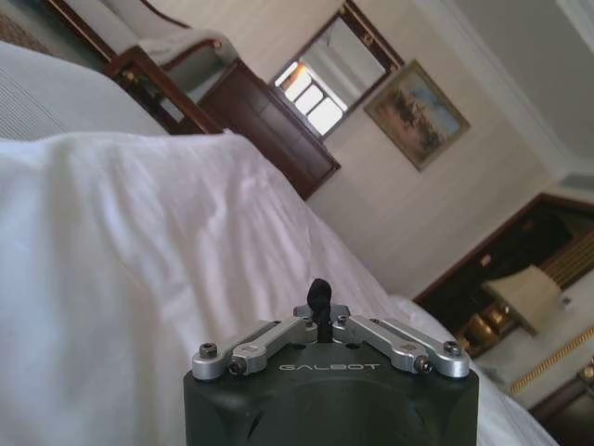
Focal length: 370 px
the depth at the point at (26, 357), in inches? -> 6.7 inches
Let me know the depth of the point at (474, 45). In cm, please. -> 318.5 centimeters
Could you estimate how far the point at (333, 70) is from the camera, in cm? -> 320.4 centimeters
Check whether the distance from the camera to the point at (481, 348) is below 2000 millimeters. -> No
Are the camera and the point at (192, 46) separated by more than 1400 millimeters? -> Yes
